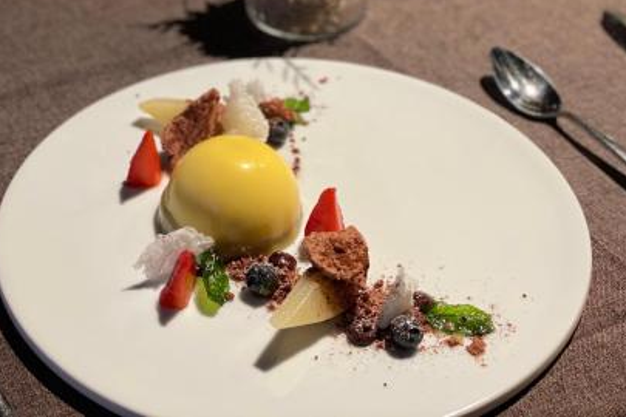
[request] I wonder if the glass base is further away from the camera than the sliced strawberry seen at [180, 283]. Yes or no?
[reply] yes
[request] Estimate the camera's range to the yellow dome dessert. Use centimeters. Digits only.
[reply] 62.8
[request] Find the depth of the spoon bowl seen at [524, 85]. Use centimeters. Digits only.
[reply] 75.5
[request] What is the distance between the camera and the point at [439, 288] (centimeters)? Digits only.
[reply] 60.1
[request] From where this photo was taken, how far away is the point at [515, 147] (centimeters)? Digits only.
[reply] 67.6
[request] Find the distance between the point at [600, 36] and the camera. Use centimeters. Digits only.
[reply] 82.0
